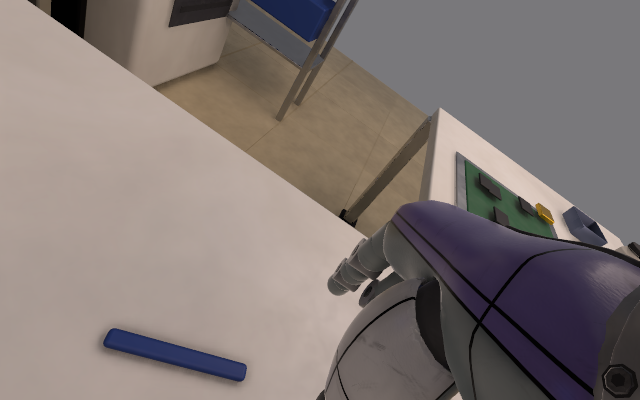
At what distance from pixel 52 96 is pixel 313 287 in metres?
0.449

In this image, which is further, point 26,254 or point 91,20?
point 91,20

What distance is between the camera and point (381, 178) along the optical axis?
163.0 centimetres

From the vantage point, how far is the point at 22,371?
0.287m

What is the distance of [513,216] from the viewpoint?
40.07 inches

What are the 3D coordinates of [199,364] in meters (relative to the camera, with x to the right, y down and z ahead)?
(-0.119, 0.163, 0.347)

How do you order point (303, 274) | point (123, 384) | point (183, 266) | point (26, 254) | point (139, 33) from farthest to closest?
point (139, 33), point (303, 274), point (183, 266), point (26, 254), point (123, 384)

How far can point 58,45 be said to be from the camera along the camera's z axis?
55.9 centimetres

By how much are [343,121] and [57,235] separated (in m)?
2.401

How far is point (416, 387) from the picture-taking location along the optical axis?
82mm

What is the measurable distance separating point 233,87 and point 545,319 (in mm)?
2312

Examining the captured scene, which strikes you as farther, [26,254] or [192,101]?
[192,101]

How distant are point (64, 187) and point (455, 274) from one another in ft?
1.529

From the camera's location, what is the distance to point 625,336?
4.5cm

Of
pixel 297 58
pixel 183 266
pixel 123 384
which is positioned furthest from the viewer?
pixel 297 58

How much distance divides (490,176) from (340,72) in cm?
244.8

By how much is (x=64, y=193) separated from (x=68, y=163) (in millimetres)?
49

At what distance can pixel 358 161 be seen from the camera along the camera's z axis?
2354 millimetres

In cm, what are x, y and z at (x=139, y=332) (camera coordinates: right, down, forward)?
(-17.9, 13.2, 34.9)

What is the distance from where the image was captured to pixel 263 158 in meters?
1.862

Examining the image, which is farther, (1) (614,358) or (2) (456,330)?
(2) (456,330)

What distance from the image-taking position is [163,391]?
32.7cm

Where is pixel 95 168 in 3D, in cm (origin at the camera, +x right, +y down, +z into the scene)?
(-28.5, -4.0, 44.6)
